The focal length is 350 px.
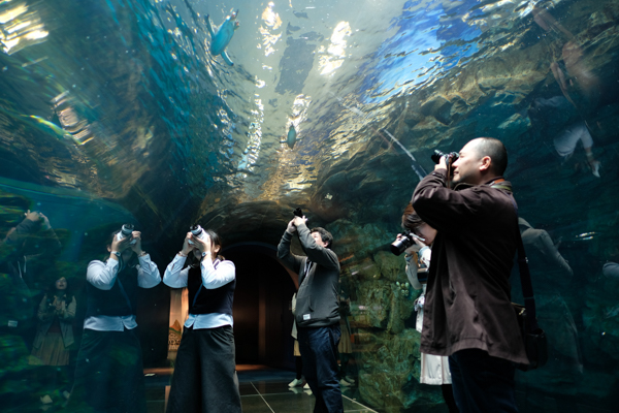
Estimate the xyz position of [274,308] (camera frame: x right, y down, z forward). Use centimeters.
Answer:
(-128, 376, 1310)

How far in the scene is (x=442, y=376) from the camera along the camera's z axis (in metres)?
3.16

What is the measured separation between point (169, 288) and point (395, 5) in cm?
512

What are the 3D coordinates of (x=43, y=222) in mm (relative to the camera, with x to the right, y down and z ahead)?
(-2004, 121, 2672)

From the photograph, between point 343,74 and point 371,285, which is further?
point 371,285

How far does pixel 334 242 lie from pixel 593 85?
18.7 ft

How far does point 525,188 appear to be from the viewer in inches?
187

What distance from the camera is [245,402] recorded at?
599 cm

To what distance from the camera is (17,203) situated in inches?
96.0

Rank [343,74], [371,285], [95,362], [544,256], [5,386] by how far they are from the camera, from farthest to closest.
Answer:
[371,285], [343,74], [544,256], [95,362], [5,386]

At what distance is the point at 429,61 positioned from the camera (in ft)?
17.3

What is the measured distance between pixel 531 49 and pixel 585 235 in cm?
239

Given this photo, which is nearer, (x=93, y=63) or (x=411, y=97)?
(x=93, y=63)

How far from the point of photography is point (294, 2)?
4781 mm

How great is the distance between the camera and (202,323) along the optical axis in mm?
2898

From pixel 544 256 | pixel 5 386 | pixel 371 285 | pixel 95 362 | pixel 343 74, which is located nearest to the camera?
pixel 5 386

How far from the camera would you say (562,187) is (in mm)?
4395

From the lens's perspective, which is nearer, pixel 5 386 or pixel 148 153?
pixel 5 386

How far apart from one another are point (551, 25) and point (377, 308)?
5108 millimetres

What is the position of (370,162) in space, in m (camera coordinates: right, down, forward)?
(1.19, -0.85, 6.87)

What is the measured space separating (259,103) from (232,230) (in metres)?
4.83

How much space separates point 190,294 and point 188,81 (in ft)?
10.1

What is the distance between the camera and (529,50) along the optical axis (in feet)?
14.8
